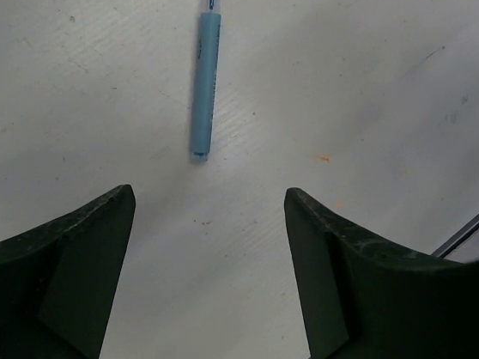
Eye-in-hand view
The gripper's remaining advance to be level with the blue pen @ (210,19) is 0.089 metres.
